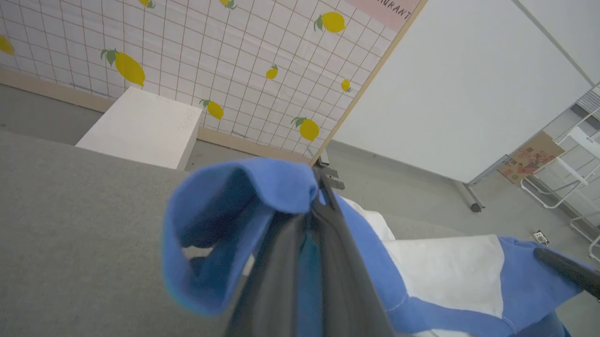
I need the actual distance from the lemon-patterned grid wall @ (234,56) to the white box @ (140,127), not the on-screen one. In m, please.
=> 0.327
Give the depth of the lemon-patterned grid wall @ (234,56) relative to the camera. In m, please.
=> 0.658
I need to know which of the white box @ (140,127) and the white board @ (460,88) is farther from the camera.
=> white board
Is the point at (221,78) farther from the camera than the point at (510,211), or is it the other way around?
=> point at (510,211)
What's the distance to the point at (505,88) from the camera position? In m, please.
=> 1.015
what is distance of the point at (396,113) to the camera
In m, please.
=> 1.073
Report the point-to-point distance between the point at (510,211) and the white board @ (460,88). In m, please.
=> 1.316
